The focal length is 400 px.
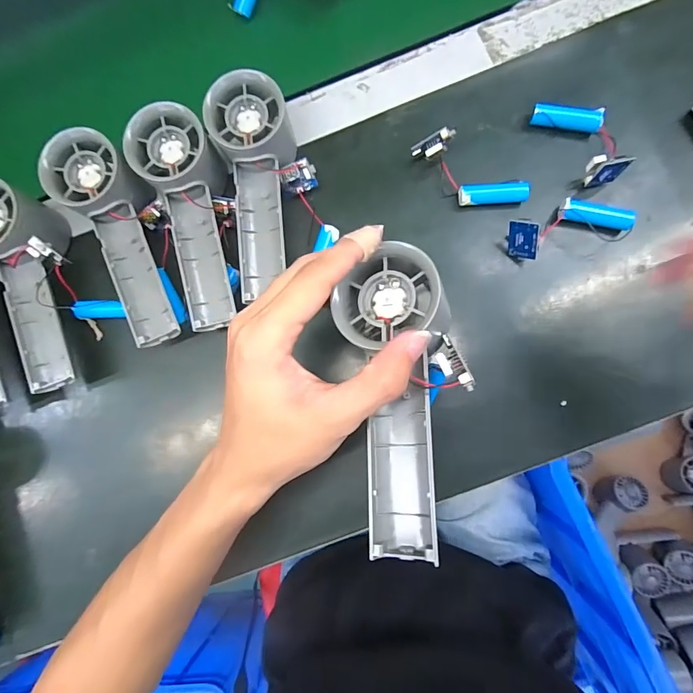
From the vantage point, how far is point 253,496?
0.668 ft

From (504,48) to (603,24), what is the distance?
7.9 cm

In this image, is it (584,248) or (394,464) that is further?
(584,248)

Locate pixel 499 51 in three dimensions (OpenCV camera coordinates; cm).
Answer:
(12.4, -23.8, 32.5)

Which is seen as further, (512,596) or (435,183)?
(512,596)

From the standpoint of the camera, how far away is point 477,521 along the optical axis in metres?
0.421

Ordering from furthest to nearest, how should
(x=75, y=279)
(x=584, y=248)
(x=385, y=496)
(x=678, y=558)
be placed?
(x=678, y=558), (x=75, y=279), (x=584, y=248), (x=385, y=496)

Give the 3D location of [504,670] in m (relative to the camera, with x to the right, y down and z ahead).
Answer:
(0.119, 0.244, 0.304)

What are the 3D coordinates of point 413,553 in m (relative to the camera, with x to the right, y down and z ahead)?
(0.034, 0.106, 0.206)

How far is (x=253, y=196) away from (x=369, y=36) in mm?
295

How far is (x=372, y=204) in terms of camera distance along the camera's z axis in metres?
0.330

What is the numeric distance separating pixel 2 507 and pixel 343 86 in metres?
0.443

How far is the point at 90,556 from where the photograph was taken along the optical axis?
1.113 ft

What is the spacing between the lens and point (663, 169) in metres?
0.317

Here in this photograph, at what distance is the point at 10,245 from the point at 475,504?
0.470 metres

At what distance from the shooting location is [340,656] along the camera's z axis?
325mm

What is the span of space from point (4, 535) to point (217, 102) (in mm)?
374

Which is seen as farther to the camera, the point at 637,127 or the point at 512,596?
the point at 512,596

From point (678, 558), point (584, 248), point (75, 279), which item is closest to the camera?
point (584, 248)

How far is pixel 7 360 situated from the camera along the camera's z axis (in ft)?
1.031

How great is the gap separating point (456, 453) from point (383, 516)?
0.121 metres

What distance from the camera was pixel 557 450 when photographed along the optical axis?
30.0 cm

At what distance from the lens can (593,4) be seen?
32.3 cm
